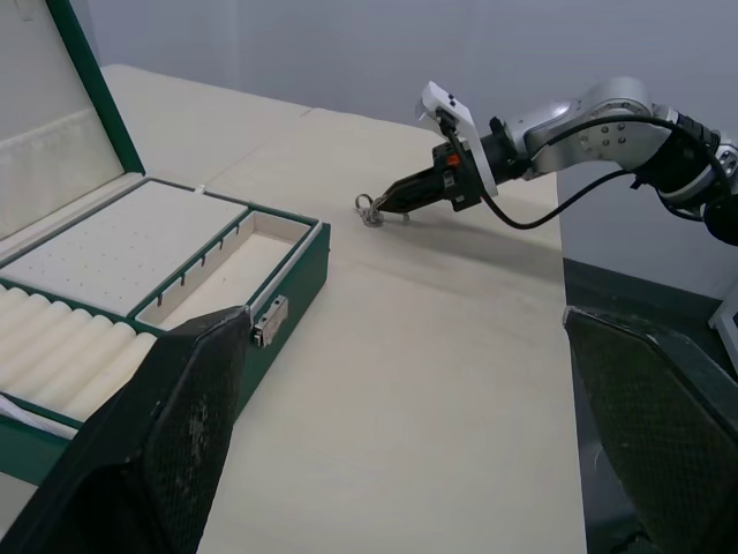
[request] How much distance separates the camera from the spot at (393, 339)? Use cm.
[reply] about 34.4 cm
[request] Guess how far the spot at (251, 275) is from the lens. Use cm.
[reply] about 32.5 cm
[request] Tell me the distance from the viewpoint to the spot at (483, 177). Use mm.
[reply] about 381 mm
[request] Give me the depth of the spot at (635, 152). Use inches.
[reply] about 14.0 in
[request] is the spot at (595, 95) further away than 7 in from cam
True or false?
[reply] true
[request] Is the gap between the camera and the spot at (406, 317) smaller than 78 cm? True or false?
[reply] true
